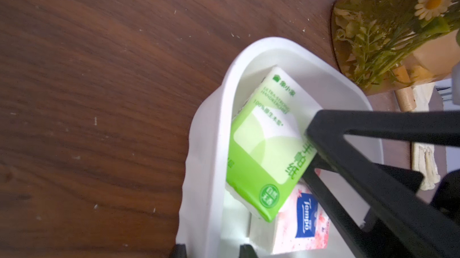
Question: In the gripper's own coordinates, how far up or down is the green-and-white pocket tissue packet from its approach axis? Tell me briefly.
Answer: 1.4 inches up in the tool frame.

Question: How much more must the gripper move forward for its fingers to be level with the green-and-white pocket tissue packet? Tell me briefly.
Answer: Around 1.1 inches to go.

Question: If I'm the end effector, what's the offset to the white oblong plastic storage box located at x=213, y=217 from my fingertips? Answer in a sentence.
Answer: Travel 0.1 inches to the left, 1.1 inches up and 0.3 inches back.

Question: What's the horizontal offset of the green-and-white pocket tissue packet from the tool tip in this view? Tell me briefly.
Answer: Close to 1.2 inches to the right.

